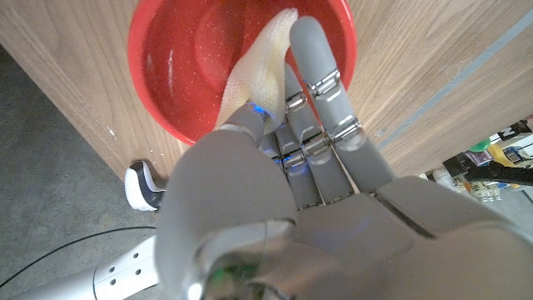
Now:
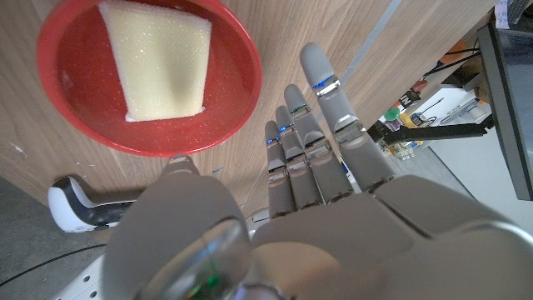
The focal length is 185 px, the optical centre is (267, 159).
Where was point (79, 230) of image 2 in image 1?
[142, 209]
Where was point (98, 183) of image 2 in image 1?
[163, 171]
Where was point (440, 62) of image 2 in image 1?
out of view
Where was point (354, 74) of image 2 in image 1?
[450, 95]
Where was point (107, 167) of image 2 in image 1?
[172, 157]
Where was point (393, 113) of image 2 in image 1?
[481, 144]
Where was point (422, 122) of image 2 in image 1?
[522, 159]
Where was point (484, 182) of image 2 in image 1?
out of view
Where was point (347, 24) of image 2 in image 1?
[461, 33]
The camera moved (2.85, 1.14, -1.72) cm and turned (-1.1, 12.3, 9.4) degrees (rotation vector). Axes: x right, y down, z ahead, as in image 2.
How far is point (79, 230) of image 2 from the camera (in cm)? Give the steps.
Same point in image 1: (142, 209)
Lens distortion: small, but non-square pixels can throw off triangulation
Depth ≈ 27.7 cm
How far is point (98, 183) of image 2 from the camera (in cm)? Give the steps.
Same point in image 1: (163, 171)
Lens distortion: small
Corrected for the turn = (163, 171) rotated by (1.1, -12.3, -9.4) degrees = (107, 192)
Parallax in x = 107 − 98 = 9 px, too small to triangulate
Depth ≈ 28.8 cm
